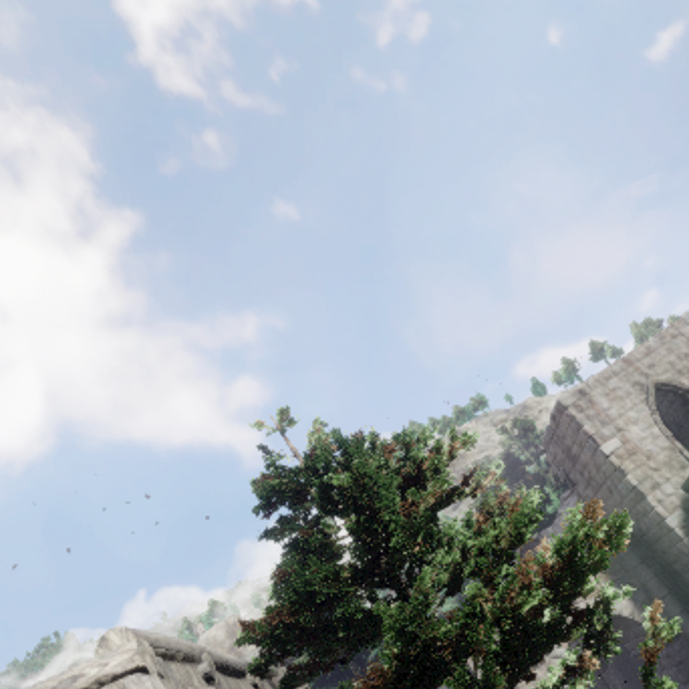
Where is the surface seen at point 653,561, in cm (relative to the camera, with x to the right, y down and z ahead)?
(1050, 743, 2019)

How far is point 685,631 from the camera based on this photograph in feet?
61.2

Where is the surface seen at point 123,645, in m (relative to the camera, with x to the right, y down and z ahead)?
(-2.39, 3.35, 6.91)

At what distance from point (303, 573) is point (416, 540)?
5.29ft

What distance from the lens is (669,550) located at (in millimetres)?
19043

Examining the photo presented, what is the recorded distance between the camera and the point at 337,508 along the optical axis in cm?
906

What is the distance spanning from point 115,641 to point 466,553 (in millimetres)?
4671

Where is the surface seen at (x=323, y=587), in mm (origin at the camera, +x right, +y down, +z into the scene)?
(-257, 3289, 8269)

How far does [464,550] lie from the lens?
8874 mm

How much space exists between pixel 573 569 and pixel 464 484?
7.60 ft

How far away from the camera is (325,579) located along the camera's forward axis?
27.6 feet

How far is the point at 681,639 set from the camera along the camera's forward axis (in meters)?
18.7

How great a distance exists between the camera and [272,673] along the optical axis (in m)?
12.1

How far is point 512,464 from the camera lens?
5642cm

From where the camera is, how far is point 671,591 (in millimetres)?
19581

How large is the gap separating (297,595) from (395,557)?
1.37 metres

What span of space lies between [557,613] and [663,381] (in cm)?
1454
